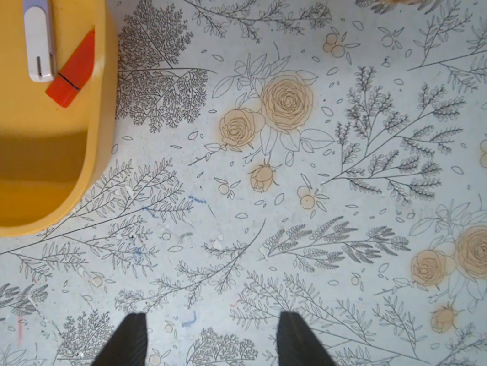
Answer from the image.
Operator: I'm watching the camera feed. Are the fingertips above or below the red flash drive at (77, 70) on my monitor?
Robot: The fingertips appear below the red flash drive at (77, 70) in the picture.
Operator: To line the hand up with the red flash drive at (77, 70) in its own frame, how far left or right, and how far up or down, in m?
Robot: It's 0.099 m left and 0.039 m up in the gripper's frame.
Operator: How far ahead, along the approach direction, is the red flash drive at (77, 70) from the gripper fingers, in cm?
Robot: 15.9 cm.
